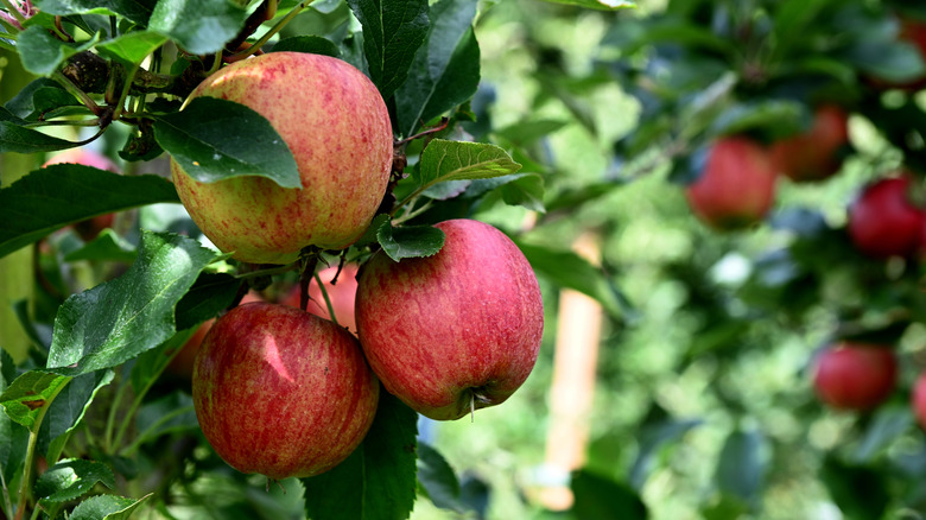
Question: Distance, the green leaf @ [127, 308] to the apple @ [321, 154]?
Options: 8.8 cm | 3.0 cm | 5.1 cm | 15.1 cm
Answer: 8.8 cm

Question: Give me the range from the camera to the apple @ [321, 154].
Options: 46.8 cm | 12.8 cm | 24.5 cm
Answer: 46.8 cm

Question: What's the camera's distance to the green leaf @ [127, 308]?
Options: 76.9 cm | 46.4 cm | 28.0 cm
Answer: 46.4 cm

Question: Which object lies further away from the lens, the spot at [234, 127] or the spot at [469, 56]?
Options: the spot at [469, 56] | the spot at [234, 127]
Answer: the spot at [469, 56]

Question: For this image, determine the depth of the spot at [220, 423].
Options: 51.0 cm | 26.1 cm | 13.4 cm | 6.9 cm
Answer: 51.0 cm

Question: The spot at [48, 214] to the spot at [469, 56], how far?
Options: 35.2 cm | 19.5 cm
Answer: 19.5 cm

